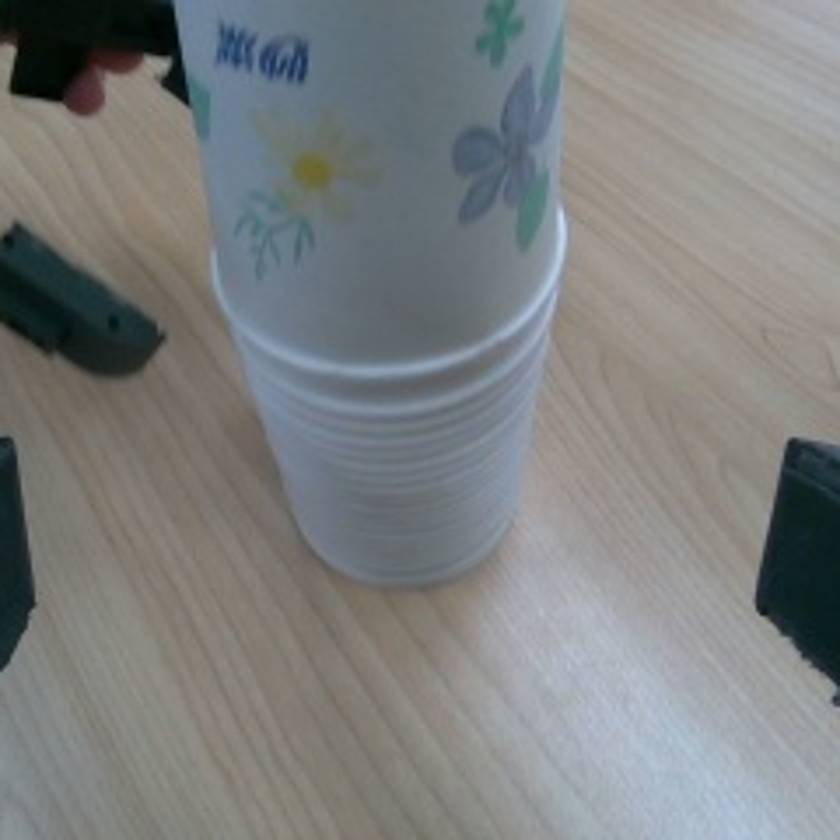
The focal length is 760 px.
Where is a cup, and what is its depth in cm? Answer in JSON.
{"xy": [372, 103], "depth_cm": 10.1}
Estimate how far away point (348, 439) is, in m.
0.16
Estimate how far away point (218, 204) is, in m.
0.13
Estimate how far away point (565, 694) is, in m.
0.21
